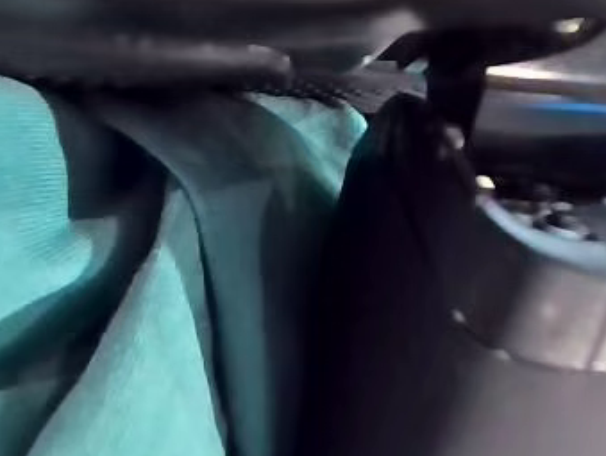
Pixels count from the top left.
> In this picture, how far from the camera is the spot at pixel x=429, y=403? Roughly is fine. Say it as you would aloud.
Two inches
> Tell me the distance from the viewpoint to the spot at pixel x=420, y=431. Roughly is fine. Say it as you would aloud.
Two inches
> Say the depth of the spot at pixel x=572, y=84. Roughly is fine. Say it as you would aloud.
Two inches
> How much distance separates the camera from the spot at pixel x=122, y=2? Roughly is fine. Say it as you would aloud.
Two inches
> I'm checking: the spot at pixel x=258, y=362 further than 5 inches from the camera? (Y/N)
N
